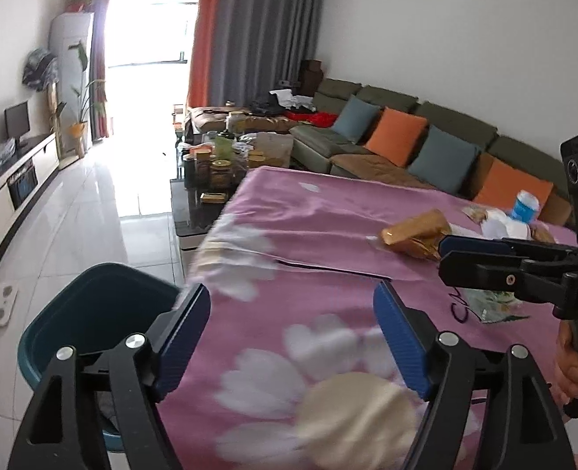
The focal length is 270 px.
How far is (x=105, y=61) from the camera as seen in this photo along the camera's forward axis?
2100mm

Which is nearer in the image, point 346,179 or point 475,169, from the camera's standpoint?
point 346,179

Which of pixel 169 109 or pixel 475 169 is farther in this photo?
pixel 169 109

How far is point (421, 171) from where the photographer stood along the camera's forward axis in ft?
5.06

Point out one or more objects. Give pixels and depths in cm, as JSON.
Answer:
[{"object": "teal bin", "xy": [82, 304], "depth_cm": 23.3}, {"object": "shiny floor", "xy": [82, 212], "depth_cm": 141.0}, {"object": "flat pale green packet", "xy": [493, 309], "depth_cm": 22.4}, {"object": "pink flowery cloth", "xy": [333, 212], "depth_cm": 34.2}]

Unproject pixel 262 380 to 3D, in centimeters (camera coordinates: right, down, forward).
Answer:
(-1.7, 9.3, 15.4)

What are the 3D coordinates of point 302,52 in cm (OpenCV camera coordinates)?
(17.7, -246.7, 305.2)

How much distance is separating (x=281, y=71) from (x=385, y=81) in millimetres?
1582

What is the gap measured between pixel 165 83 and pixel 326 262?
3.67 m

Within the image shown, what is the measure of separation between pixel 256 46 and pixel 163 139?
166.1cm

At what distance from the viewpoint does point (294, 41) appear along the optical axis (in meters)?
2.93

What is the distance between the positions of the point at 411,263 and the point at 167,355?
0.903 ft

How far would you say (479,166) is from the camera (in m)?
1.27

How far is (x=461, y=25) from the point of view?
1276 mm

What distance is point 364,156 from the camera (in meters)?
1.76

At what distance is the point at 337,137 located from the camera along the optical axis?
207.1 cm

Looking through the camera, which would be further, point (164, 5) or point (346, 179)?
point (164, 5)

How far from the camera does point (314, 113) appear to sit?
2.58 meters
